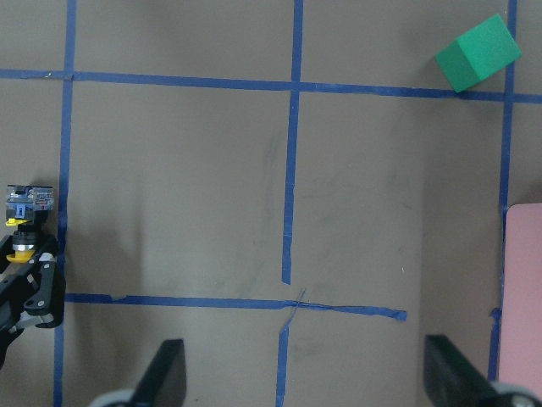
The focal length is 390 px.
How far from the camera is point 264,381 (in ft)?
1.42

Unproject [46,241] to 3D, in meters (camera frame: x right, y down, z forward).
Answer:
(-0.234, 0.038, 0.406)

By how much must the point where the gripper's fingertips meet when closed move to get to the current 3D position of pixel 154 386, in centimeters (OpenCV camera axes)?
(-4.6, -0.6, -4.7)

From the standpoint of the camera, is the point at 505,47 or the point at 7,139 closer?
the point at 505,47

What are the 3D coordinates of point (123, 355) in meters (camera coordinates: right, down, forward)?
(-0.163, 0.164, 0.428)

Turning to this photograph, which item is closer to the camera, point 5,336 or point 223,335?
point 5,336

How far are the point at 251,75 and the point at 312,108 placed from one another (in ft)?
0.24

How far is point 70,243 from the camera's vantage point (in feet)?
1.39

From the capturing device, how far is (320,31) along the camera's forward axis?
41.9 cm

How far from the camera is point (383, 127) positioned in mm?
424

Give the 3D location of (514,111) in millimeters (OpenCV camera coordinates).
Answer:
(264, -102, 427)

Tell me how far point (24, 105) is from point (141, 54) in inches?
5.33

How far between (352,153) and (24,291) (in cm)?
34.3

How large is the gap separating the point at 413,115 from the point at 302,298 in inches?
9.14

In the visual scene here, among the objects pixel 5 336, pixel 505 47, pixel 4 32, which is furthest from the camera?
pixel 4 32

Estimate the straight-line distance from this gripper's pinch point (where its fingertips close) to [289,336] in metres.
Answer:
0.28

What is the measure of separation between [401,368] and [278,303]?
15.6cm

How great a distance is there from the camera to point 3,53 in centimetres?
41.2

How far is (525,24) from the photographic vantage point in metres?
0.42

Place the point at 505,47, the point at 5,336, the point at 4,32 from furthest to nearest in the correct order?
the point at 4,32, the point at 505,47, the point at 5,336

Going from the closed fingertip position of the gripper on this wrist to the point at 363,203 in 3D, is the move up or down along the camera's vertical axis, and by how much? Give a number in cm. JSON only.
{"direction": "up", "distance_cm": 5.9}

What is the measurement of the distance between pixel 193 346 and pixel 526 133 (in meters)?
0.43

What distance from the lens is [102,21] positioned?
413mm

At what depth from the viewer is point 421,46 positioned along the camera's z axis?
422 millimetres

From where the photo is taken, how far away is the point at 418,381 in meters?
0.44

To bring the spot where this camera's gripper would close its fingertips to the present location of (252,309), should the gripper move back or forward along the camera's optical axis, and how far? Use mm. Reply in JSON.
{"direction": "forward", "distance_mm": 269}
